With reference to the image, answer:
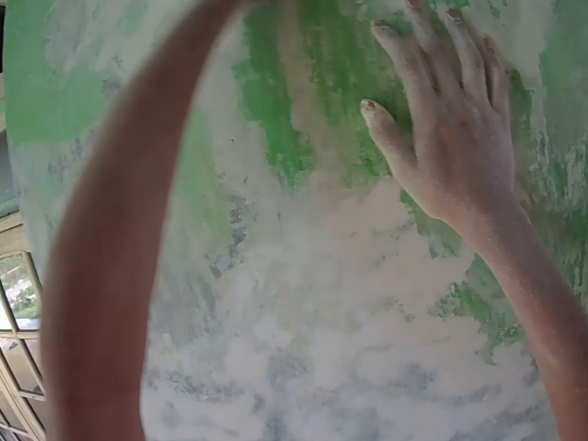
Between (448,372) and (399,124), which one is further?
(448,372)

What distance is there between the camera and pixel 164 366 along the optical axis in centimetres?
33.9

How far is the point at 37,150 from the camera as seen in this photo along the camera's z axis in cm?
30.3

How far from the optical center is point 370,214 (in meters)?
0.276

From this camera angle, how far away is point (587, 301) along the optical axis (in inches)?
10.32

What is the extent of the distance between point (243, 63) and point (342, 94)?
82mm

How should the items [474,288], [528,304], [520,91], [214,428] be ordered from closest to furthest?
1. [528,304]
2. [520,91]
3. [474,288]
4. [214,428]

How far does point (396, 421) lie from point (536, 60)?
37.9 centimetres

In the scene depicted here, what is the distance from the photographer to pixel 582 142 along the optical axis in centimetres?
23.2

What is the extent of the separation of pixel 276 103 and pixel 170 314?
8.50 inches

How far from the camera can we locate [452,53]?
0.228m

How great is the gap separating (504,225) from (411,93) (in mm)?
113

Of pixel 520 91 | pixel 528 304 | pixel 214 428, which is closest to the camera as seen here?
pixel 528 304

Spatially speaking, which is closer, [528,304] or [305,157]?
[528,304]

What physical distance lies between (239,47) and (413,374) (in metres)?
0.330

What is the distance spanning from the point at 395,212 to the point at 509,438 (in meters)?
0.322

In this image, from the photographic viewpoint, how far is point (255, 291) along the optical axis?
0.304 m

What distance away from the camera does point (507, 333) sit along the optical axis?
281 mm

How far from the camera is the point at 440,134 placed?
0.746ft

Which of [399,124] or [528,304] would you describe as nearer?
[528,304]

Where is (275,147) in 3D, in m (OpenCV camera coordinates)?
(-0.015, -0.057, 0.273)

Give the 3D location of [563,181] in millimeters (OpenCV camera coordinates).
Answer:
(234, -43, 244)

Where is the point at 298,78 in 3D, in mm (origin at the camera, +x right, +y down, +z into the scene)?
(2, -111, 259)
